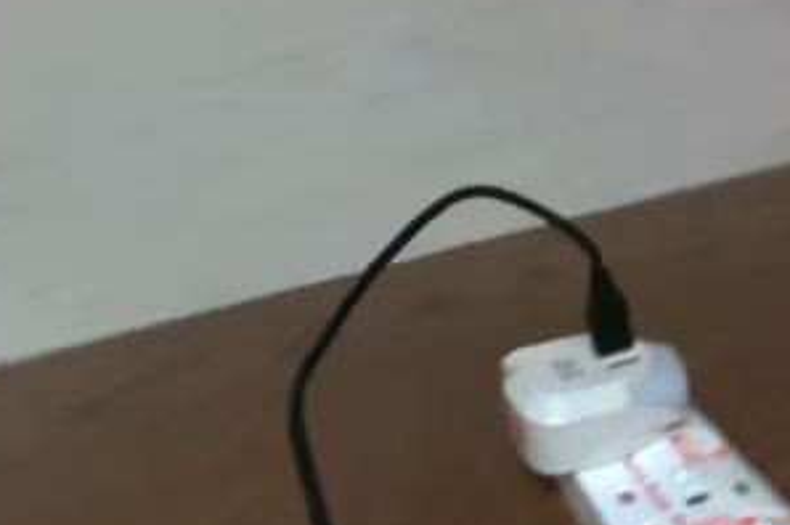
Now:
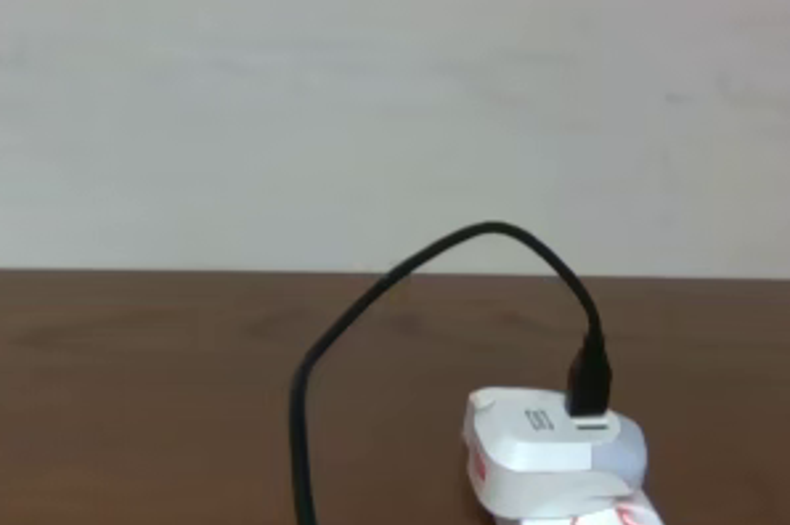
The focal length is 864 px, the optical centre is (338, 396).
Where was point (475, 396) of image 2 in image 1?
[506, 360]
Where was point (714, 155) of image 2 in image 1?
[703, 51]
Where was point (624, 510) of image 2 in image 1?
[678, 436]
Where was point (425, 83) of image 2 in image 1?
[391, 65]
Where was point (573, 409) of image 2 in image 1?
[600, 349]
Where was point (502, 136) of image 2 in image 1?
[481, 94]
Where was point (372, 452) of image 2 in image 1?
[420, 440]
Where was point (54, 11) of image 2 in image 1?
[23, 100]
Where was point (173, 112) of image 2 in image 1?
[158, 162]
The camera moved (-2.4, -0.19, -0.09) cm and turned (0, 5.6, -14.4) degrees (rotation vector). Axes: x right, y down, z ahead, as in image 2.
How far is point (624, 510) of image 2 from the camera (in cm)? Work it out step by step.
Match in image 1: (678, 436)
Lens distortion: small
With the camera's turn undone = (678, 436) rotated by (0, -5.6, 14.4) degrees = (565, 505)
Parallax in x = 565 - 624 = -59 px
Pixels from centre = 565 - 338 = 227 px
Depth = (focal length × move right - pixels from centre × move ahead) / parallax = (864 × (-2.4) - 227 × (-0.09)) / (-59) = (-2073.6 - (-20.43)) / (-59) = -2053.17 / (-59) = 34.8 cm
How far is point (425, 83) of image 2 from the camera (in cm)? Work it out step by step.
Match in image 1: (391, 65)
Lens distortion: small
With the camera's turn undone = (391, 65) rotated by (0, -5.6, 14.4) degrees = (388, 80)
Parallax in x = 388 - 425 = -37 px
Pixels from centre = 388 - 338 = 50 px
Depth = (focal length × move right - pixels from centre × move ahead) / parallax = (864 × (-2.4) - 50 × (-0.09)) / (-37) = (-2073.6 - (-4.5)) / (-37) = -2069.1 / (-37) = 55.9 cm
